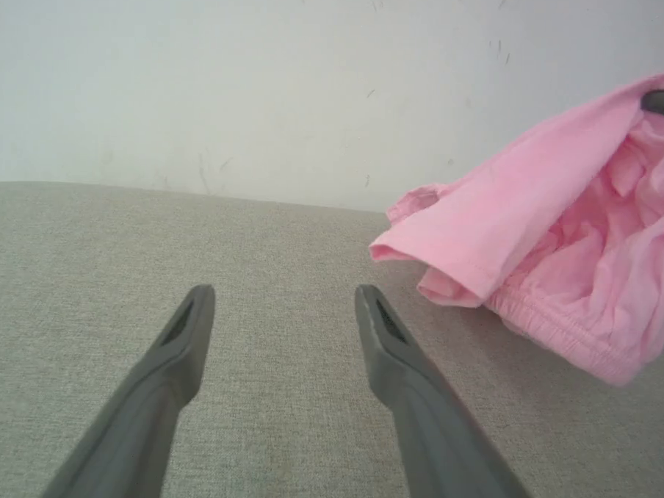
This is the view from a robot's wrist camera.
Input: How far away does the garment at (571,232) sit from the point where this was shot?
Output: Roughly 22.3 centimeters.
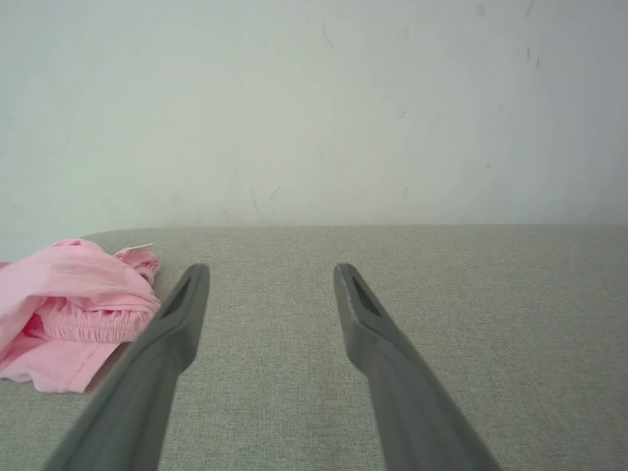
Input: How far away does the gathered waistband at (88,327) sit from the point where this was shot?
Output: Roughly 23.2 centimeters.
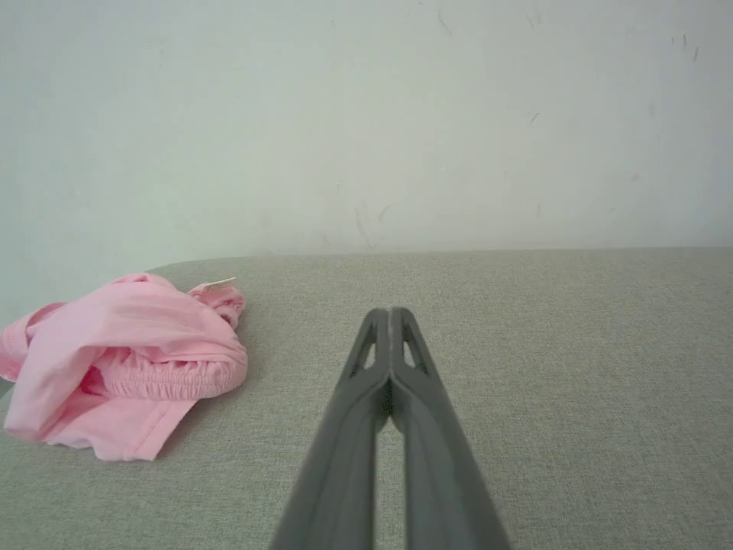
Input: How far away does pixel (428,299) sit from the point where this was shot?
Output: Roughly 35.2 centimeters.
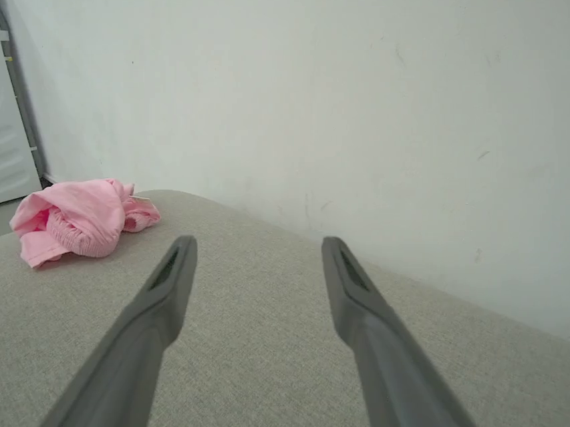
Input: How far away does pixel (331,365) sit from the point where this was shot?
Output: Roughly 24.9 centimeters.
